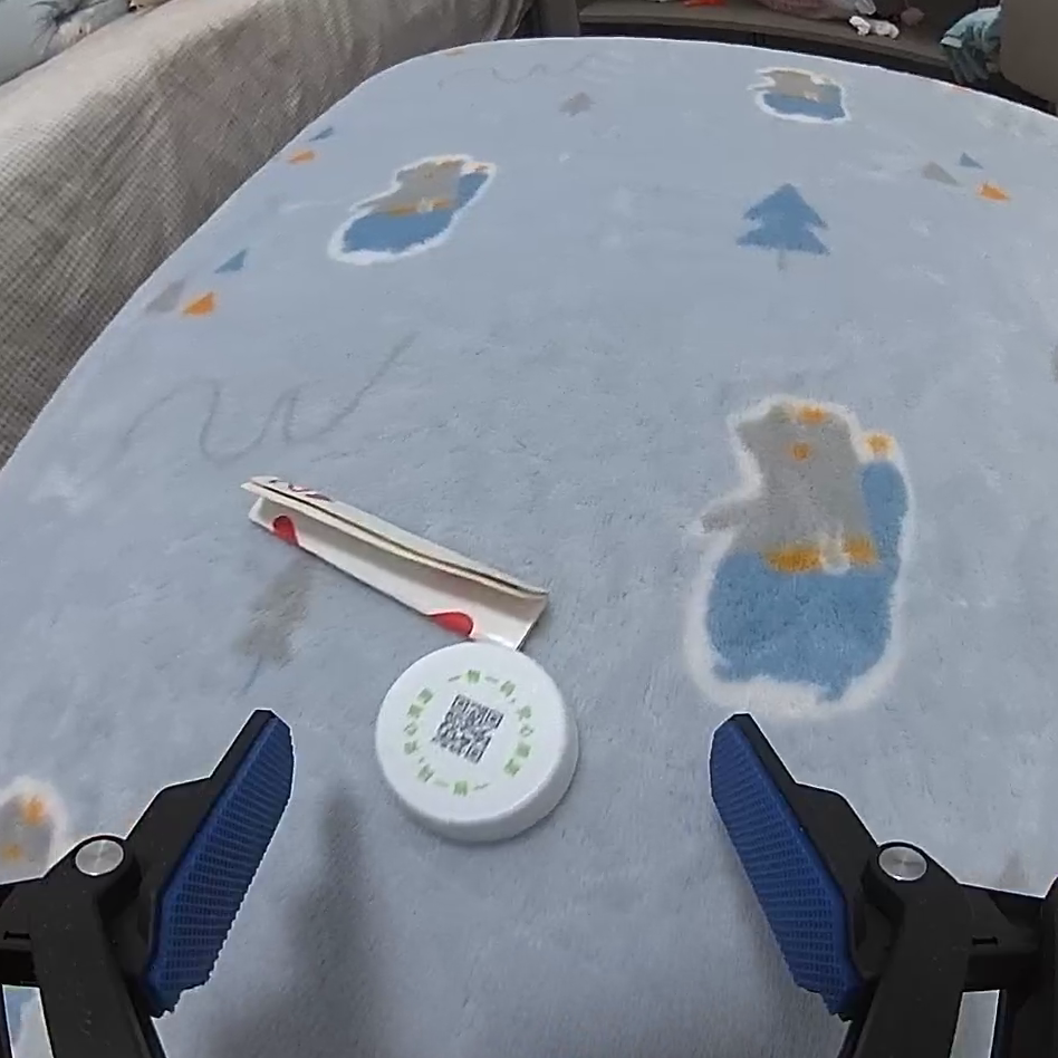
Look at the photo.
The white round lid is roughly 1.5 inches across.
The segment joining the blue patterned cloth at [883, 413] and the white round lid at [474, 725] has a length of 5.4 inches.
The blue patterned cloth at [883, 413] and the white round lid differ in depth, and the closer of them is the white round lid.
